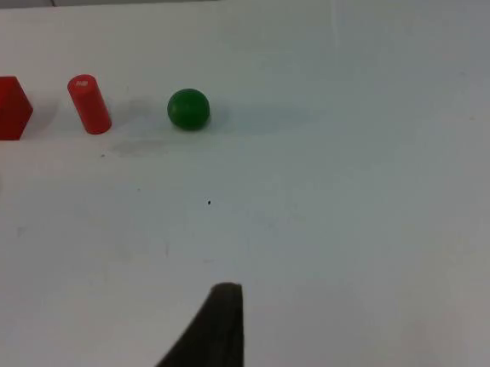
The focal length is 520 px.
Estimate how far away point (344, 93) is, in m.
0.582
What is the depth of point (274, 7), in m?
0.698
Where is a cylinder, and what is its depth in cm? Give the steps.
Position in the image: (83, 89)
Edge pixels: (78, 76), (102, 133)
Span in pixels = sqrt((102 - 78)**2 + (133 - 76)**2) = 62 px
Physical span ~ 6.4 cm
Distance from the camera = focal length * physical span / span in pixels = 520 * 6.4 / 62 = 53.7 cm
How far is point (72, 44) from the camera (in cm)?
65.9
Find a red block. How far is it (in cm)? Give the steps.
Position in the image: (12, 109)
Edge pixels: (12, 77), (12, 139)
Span in pixels = 139 - 77 = 62 px
Physical span ~ 6.4 cm
Distance from the camera = focal length * physical span / span in pixels = 520 * 6.4 / 62 = 53.7 cm
